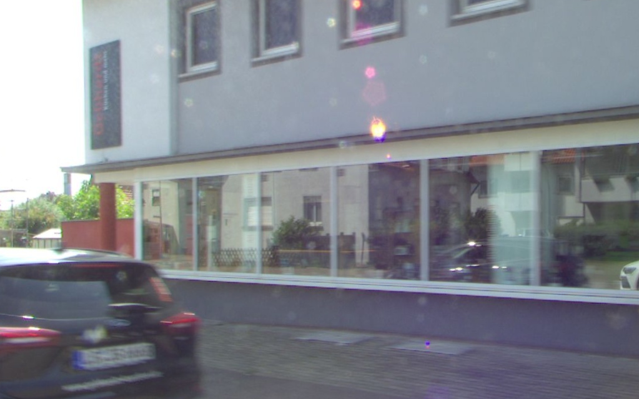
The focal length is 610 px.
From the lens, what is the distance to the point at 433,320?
847 cm

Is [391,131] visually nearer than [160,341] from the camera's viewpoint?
No

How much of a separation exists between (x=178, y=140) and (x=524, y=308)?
743 cm

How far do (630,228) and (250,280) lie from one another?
6.36 m

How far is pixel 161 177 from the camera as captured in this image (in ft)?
40.4

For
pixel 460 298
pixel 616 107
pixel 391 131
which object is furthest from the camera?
pixel 391 131

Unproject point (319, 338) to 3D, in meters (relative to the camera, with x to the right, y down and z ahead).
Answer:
(0.01, 1.91, 8.74)

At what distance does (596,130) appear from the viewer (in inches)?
276

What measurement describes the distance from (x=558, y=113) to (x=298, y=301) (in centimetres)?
516

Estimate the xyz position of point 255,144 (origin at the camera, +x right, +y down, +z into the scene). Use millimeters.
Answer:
(-1082, -906, 10943)

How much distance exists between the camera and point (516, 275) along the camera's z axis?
767 centimetres

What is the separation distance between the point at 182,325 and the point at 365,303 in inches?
201

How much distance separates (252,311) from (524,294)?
16.7 ft

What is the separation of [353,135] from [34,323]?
18.9ft

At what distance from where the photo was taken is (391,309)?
8949 mm

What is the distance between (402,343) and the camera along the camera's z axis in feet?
26.8

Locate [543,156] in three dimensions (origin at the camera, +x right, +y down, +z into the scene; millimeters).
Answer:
(2848, -534, 7538)

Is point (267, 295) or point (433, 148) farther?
point (267, 295)

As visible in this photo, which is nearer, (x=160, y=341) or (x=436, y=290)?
(x=160, y=341)

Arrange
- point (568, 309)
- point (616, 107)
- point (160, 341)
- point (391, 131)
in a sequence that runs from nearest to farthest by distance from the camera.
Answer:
point (160, 341)
point (616, 107)
point (568, 309)
point (391, 131)

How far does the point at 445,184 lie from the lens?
9.76m

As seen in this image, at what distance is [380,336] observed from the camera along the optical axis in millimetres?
8754

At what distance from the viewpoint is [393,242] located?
10.5 metres
